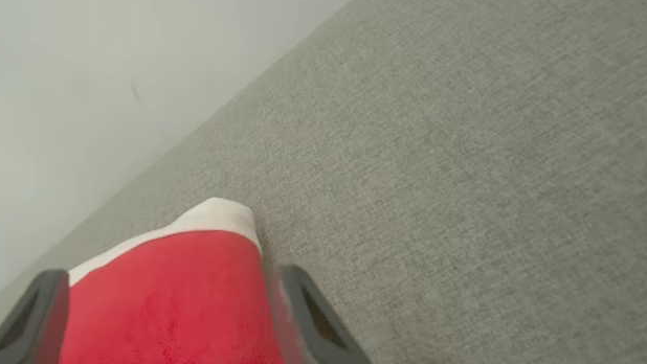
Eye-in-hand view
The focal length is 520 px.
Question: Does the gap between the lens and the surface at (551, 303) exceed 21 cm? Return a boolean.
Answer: False

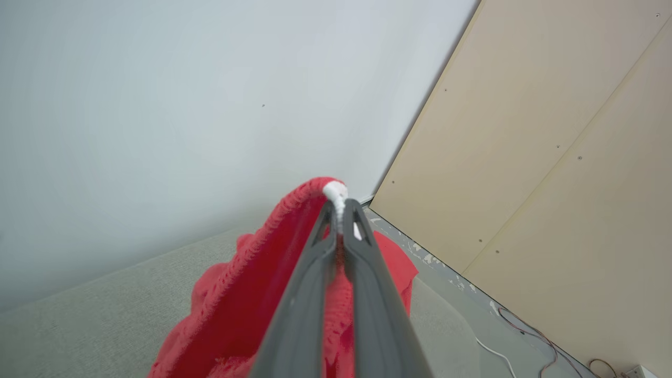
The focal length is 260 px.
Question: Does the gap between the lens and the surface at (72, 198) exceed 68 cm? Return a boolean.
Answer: False

